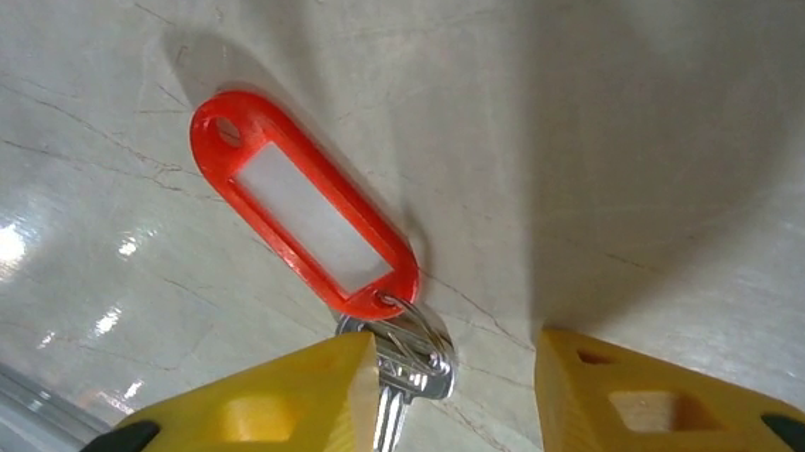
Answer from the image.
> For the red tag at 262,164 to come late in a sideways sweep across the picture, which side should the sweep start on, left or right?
Right.
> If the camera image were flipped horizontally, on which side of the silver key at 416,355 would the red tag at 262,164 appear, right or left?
Right.
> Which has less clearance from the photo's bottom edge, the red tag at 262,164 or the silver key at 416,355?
The silver key.
